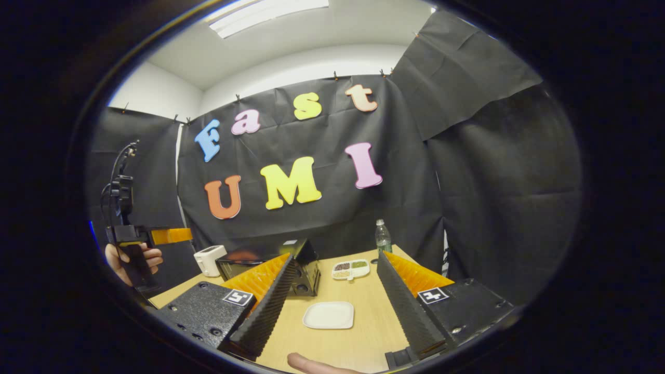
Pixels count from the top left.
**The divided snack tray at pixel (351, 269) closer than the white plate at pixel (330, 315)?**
nope

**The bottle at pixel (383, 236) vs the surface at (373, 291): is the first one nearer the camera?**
nope

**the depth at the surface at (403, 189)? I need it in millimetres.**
970

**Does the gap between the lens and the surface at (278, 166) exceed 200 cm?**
nope

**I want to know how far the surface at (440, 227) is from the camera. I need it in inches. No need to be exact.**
36

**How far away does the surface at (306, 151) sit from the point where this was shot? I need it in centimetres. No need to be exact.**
103

